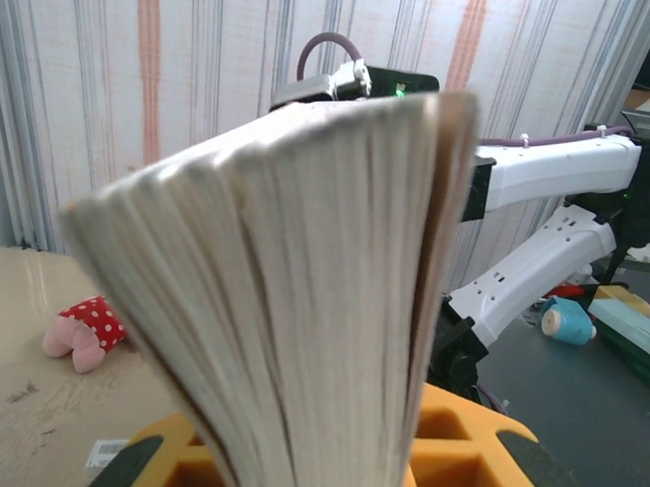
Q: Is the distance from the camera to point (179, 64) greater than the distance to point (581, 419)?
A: yes
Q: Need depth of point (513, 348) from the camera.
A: 70.6 centimetres
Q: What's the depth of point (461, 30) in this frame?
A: 63.8 centimetres
